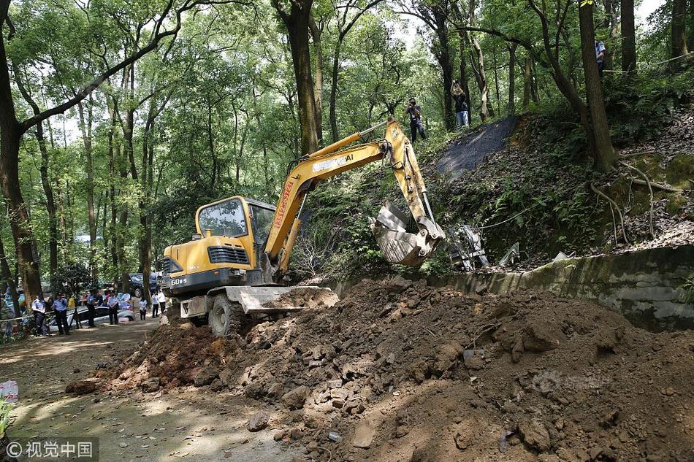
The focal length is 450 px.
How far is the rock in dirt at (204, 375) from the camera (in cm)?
650.8
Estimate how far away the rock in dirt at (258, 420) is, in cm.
466.4
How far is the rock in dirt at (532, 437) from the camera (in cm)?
317.4
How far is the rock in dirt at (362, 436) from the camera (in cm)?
392.4
